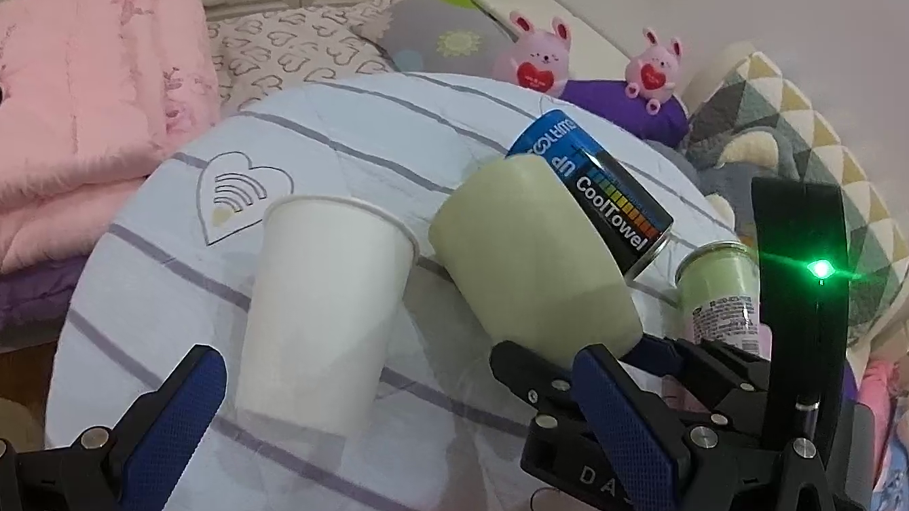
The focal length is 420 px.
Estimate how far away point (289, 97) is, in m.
0.307
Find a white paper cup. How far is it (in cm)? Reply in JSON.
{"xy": [335, 260], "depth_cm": 15.7}
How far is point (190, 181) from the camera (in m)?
0.241
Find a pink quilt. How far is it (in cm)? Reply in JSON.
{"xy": [101, 64], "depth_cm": 58.1}
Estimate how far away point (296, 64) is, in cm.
107.2
